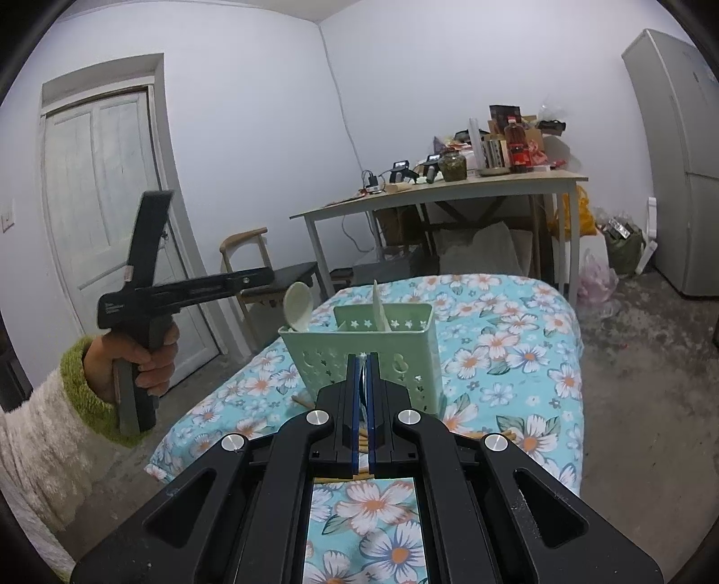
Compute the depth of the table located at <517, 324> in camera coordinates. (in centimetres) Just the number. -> 42.1
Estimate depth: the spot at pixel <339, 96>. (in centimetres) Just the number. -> 209.2
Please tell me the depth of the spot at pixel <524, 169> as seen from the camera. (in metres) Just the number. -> 0.991
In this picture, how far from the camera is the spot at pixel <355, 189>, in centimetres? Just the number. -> 234.1
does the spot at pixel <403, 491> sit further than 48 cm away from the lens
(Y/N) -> N
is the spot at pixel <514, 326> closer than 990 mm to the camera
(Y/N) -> Y
